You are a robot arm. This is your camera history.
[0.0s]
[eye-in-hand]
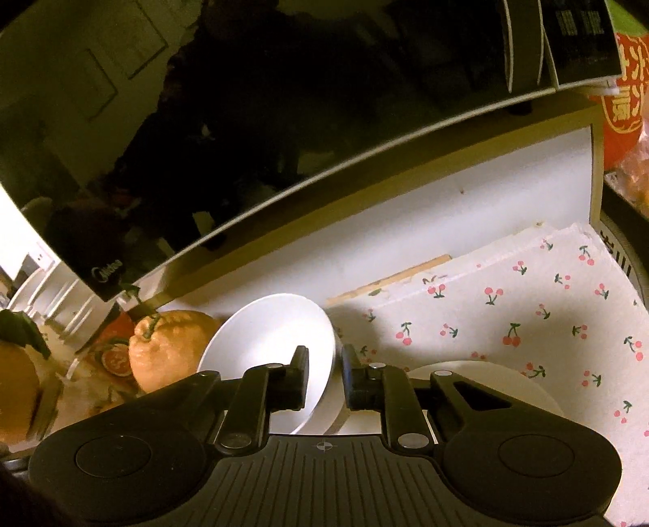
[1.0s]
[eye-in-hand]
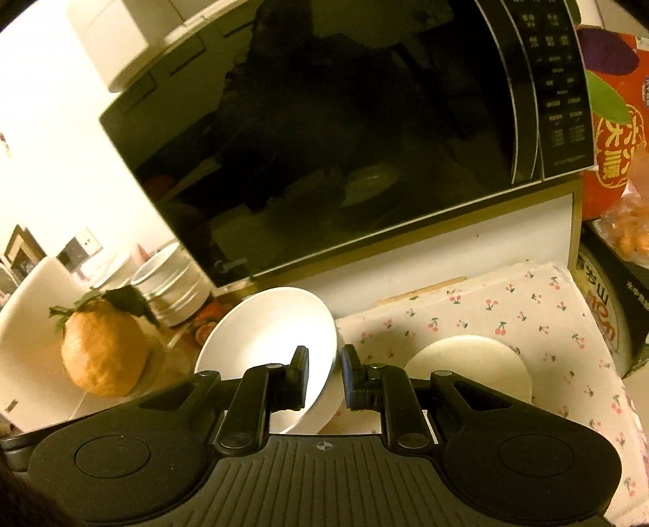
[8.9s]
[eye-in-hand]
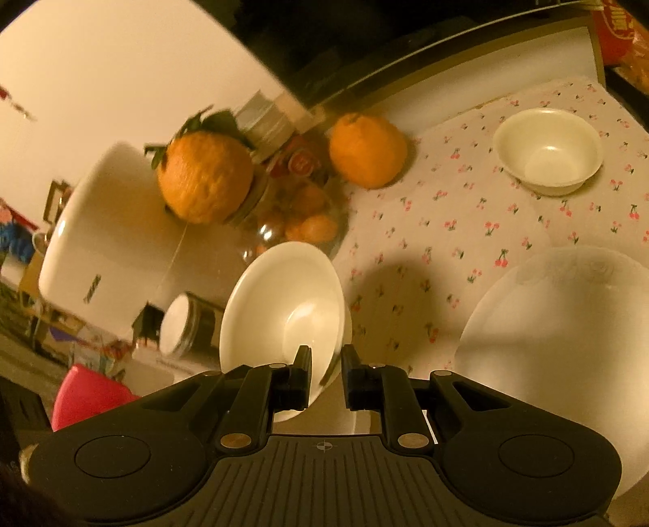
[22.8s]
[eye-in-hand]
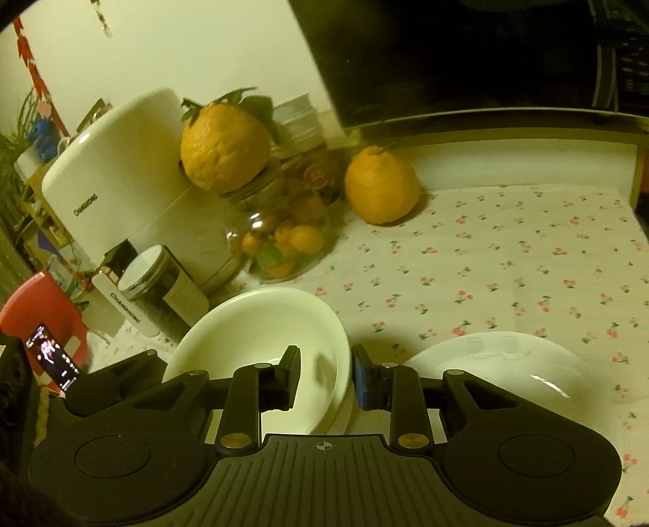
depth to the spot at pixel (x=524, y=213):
30.8 cm
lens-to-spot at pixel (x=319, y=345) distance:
15.2 cm
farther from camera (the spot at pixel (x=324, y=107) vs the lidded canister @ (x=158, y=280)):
the spot at pixel (x=324, y=107)
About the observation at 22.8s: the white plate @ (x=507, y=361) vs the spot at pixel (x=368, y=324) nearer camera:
the white plate @ (x=507, y=361)
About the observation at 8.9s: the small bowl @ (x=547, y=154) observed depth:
23.6 cm
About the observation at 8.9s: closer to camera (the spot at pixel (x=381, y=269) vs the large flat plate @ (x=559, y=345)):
the large flat plate @ (x=559, y=345)
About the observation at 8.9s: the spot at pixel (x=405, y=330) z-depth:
26.6 cm
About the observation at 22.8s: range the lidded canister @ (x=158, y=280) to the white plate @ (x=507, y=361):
32.5 cm
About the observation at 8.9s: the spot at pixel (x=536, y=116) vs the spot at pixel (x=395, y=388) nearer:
the spot at pixel (x=395, y=388)
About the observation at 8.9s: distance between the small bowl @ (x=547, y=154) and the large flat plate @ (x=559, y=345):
20.3 cm
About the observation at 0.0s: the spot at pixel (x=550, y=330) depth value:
15.2 cm
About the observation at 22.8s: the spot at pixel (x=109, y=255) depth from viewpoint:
31.0 cm
